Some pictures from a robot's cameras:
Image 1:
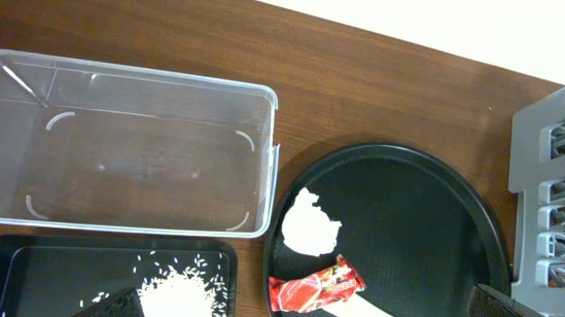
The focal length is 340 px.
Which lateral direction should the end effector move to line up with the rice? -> left
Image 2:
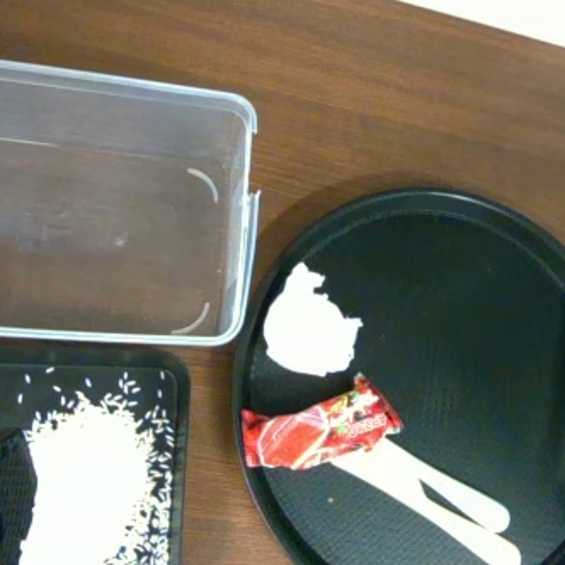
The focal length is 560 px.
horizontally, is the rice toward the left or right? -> left
